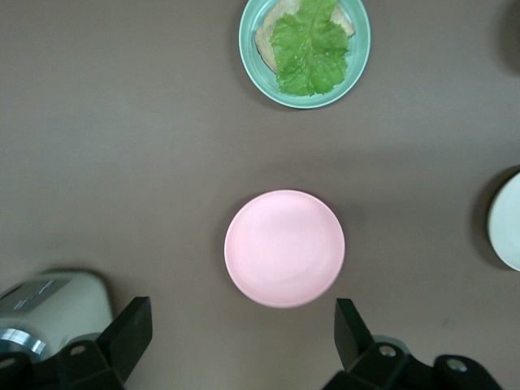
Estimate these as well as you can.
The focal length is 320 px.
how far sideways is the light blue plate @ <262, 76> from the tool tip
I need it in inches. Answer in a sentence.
The left-right offset of the light blue plate @ <262, 76> with respect to the end effector is 0.4 in to the right.
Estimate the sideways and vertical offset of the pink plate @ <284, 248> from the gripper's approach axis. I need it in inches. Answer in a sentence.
In the end effector's frame, pointing the fingers straight at the pink plate @ <284, 248> calls for a shift of 1.9 in to the right and 2.2 in down.
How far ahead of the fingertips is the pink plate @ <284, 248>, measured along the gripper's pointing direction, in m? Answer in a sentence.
The pink plate @ <284, 248> lies ahead of the gripper tips, along the gripper axis, by 0.375 m.
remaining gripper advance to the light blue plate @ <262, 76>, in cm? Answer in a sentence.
For the fingertips to be even with the light blue plate @ <262, 76>, the arm must advance 34.2 cm.
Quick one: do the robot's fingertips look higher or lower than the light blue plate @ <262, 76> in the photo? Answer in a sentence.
The robot's fingertips are lower in the photo.
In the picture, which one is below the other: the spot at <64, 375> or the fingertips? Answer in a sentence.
In the picture, the spot at <64, 375> is below the fingertips.
